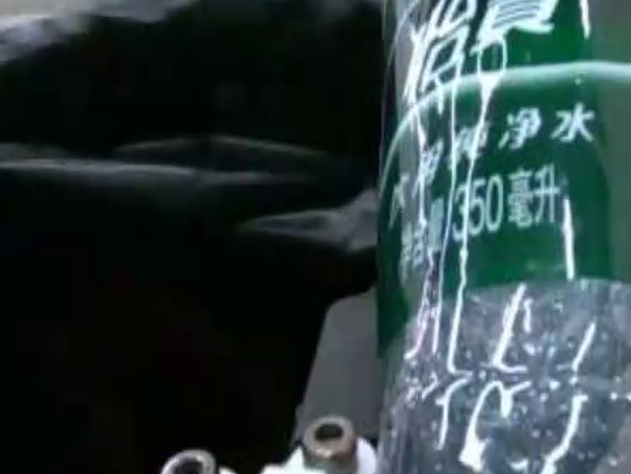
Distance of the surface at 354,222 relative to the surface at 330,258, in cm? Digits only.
1.1

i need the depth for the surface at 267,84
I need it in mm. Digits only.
215

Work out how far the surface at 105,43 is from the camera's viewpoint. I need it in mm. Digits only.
210

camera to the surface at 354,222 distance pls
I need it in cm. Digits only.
20.2

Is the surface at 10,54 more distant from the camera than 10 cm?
yes

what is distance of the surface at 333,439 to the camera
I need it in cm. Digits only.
9.5

